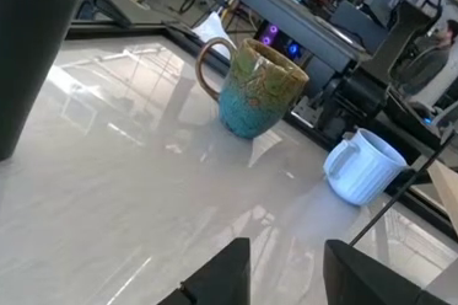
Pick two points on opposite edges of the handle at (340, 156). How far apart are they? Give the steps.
Physical size ~ 5.7 cm
Edge pixels: (328, 173), (352, 143)
Size in the image = sqrt((352 - 328)**2 + (173 - 143)**2) = 38 px
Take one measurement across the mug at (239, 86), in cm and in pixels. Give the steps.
Physical size ~ 12.7 cm
Edge pixels: (219, 117), (267, 47)
Size in the image = sqrt((267 - 219)**2 + (117 - 47)**2) = 85 px
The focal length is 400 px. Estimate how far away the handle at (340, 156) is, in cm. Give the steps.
Depth = focal length * physical size / size in the image = 400 * 5.7 / 38 = 60.0 cm
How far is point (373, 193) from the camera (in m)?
0.578
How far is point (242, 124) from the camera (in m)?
0.548
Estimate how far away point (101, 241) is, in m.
0.289
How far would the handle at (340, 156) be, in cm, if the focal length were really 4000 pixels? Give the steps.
Depth = focal length * physical size / size in the image = 4000 * 5.7 / 38 = 600.0 cm
